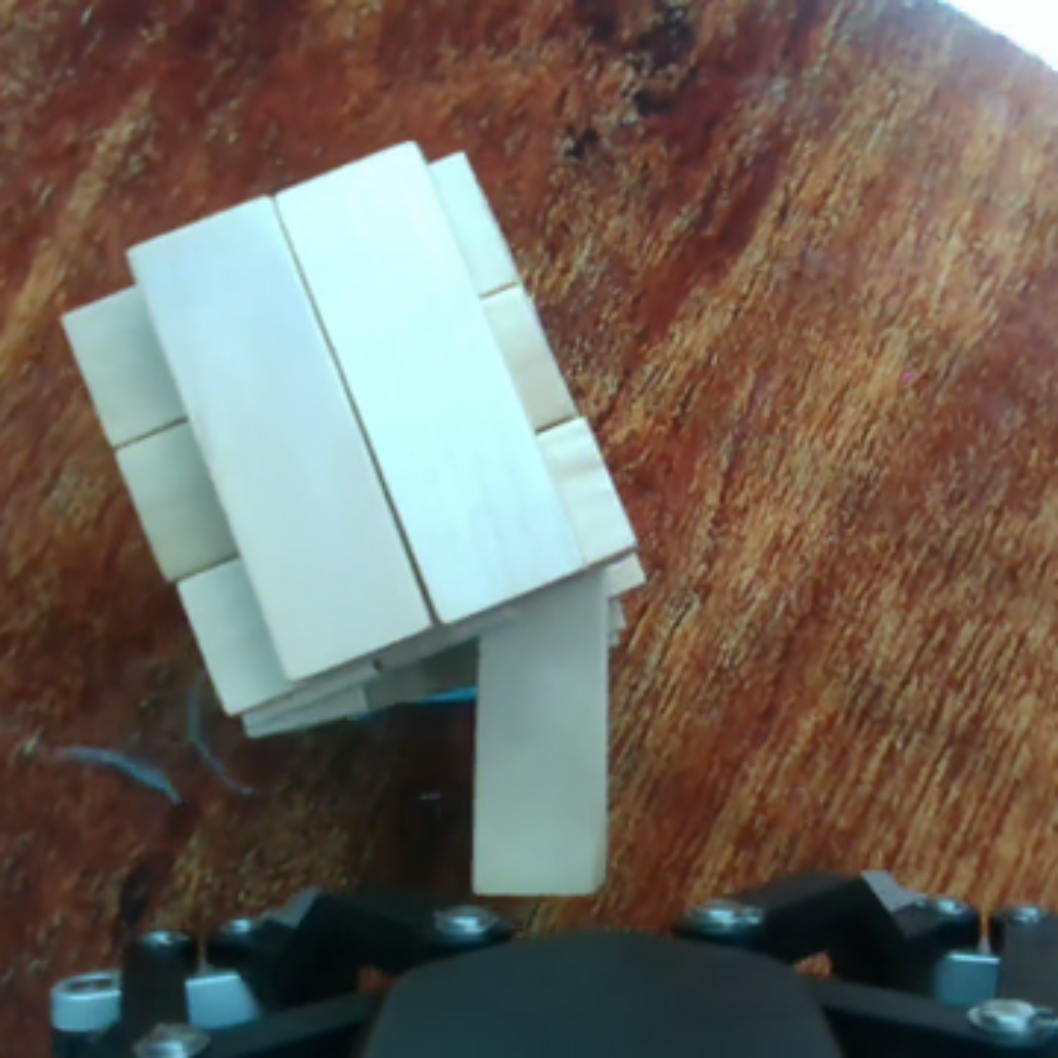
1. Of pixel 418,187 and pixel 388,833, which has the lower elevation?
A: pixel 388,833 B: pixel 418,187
A
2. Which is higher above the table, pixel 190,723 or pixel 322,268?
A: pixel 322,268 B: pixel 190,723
A
